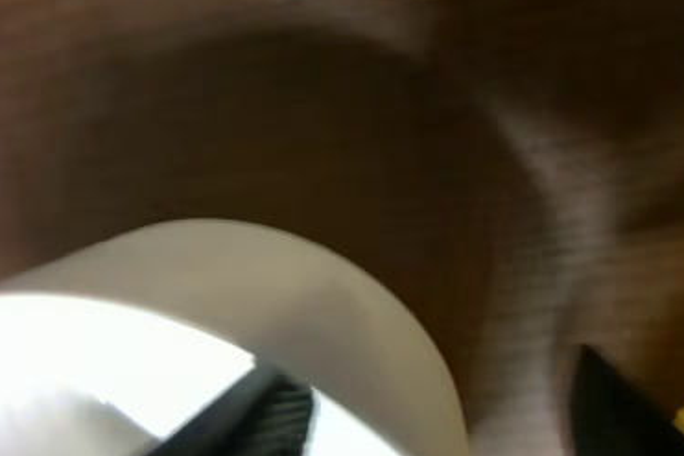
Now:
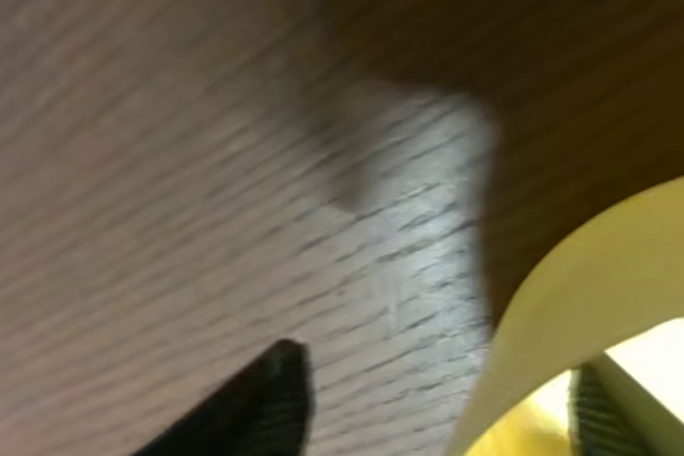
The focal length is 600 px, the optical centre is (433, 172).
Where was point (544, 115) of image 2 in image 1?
out of view
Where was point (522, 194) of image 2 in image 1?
out of view
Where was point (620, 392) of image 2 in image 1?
on the gripper
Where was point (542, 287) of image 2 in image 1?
out of view
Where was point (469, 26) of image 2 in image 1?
out of view
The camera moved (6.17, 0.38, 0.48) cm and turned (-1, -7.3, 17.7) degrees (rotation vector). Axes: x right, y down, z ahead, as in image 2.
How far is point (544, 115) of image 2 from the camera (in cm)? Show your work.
In image 1: out of view, so can't triangulate
Estimated depth ≈ 10.3 cm
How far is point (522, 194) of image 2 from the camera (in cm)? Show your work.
In image 1: out of view, so can't triangulate
Estimated depth ≈ 11.1 cm
